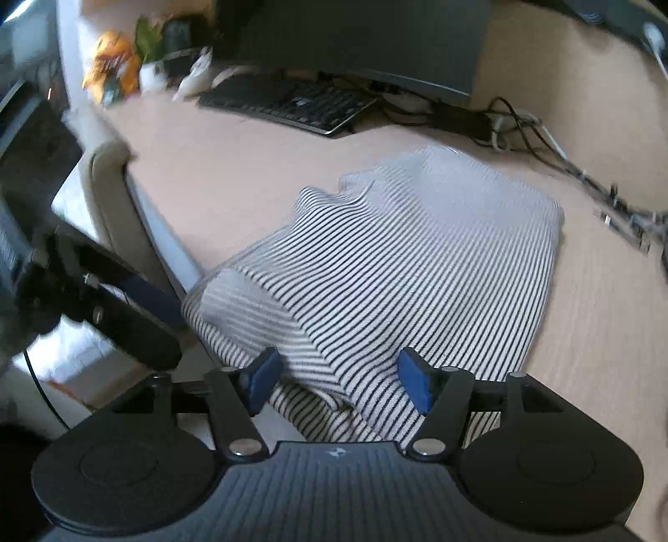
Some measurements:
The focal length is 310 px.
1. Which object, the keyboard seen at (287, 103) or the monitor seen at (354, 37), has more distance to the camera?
The keyboard.
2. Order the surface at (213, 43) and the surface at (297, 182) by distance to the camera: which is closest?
The surface at (297, 182).
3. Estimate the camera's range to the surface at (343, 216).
213 millimeters.
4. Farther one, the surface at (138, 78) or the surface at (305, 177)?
The surface at (138, 78).
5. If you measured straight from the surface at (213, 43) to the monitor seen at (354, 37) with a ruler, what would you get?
496 millimeters.
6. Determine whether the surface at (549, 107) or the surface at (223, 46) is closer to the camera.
The surface at (549, 107).
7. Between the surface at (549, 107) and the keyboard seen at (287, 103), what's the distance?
461 millimeters.
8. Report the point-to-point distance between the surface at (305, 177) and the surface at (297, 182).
15 millimeters.
